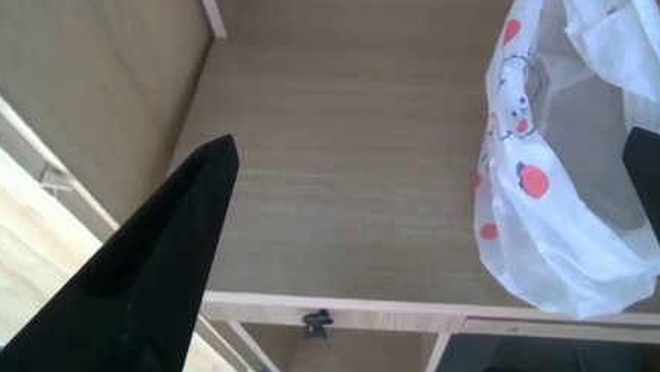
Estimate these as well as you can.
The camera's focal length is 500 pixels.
Of the bag @ (574, 148) and the spot at pixel (311, 354), the lower depth value goes to the bag @ (574, 148).
The distance from the camera to the spot at pixel (257, 301) is 47.6 cm.
The camera is separated from the spot at pixel (545, 178) by 37.4 cm.
Measured from the camera, the farther of the spot at pixel (9, 102) and the spot at pixel (361, 360) is the spot at pixel (361, 360).
Looking through the camera, the spot at pixel (138, 69) is about 51.3 cm away.
